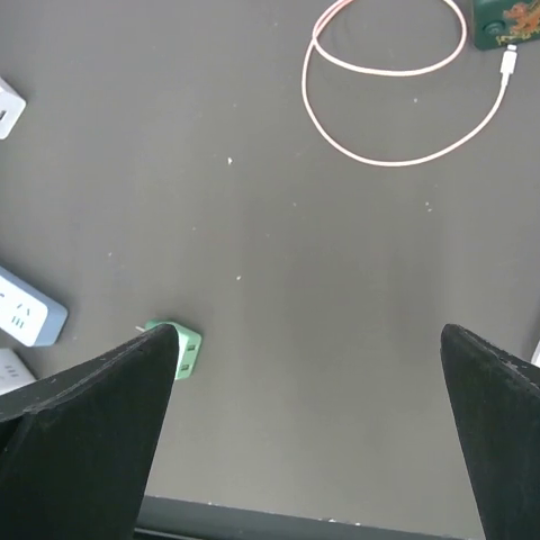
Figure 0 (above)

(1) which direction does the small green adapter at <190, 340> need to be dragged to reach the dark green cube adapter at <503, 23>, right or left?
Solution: Right
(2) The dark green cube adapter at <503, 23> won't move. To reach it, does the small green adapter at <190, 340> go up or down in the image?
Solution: Up
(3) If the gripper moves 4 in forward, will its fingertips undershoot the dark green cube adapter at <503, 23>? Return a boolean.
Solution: True
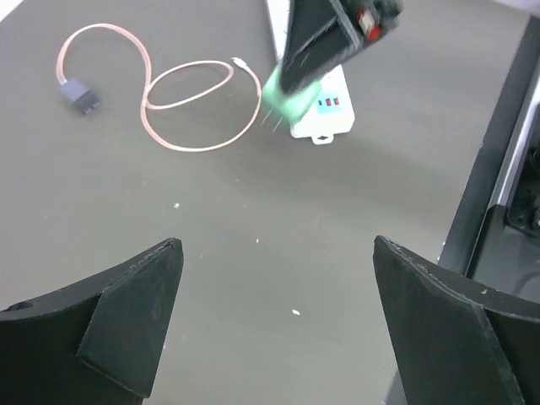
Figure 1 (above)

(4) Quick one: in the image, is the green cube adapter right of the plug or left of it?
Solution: Right
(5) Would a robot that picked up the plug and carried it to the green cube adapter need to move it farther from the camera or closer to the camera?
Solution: Closer
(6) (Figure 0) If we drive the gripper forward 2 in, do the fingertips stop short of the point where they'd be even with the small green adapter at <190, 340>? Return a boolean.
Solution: True
